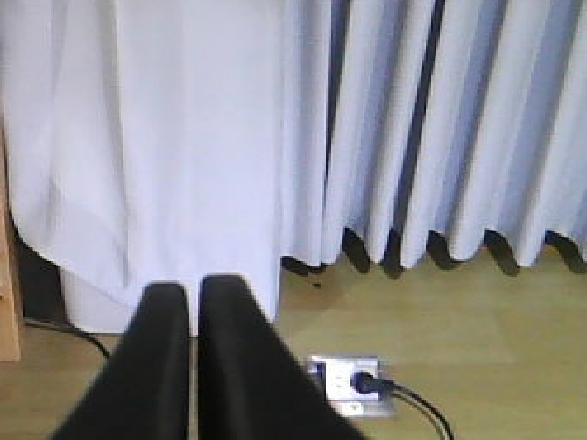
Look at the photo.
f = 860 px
Q1. Is distance camera to point (170, 179) smaller than 200 cm? True or false?
A1. true

Q2. Depth of point (396, 174) from the viewer in cm?
A2. Estimated at 146.8 cm.

Q3. Tell me how far into the scene point (282, 88) sits, measured from the camera. (Unit: cm)
A3. 116.8 cm.

Q4. depth check: point (423, 346) beyond point (56, 32)? True or false?
A4. true

Q5. What's the distance from my viewpoint to point (480, 212) in cm?
A5. Roughly 155.7 cm from the viewpoint.

Q6. Can you tell if point (216, 72) is more than 50 cm away from the camera? True or false?
A6. true

Q7. Please give distance of point (216, 72) from point (56, 32). (Unit: cm)
A7. That's roughly 23.2 cm.

